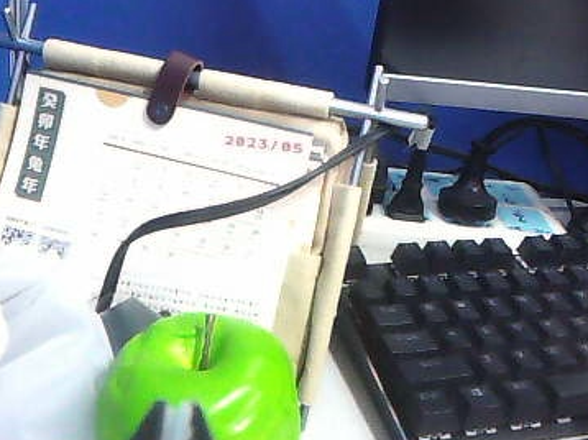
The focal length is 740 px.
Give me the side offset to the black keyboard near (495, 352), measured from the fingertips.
right by 0.133 m
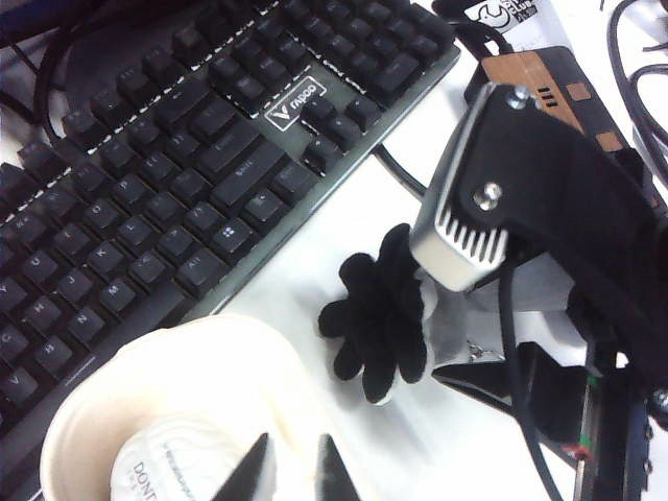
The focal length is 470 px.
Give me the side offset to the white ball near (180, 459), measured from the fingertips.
left by 0.060 m
